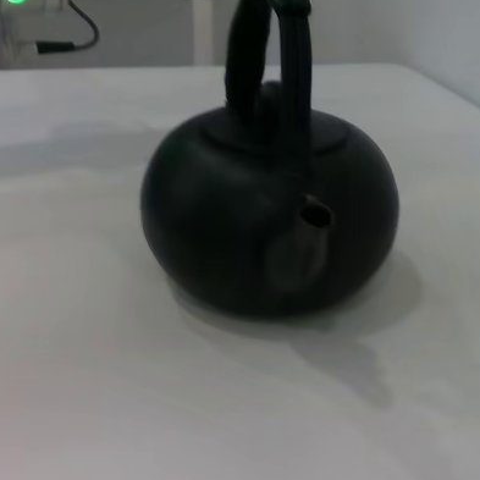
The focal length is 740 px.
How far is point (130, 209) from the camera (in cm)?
46.5
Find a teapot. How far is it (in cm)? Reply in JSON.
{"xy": [271, 226], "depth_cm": 32.1}
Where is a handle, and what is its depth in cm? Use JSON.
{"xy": [297, 80], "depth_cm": 31.8}
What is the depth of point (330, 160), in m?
0.342
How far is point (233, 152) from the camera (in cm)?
33.7
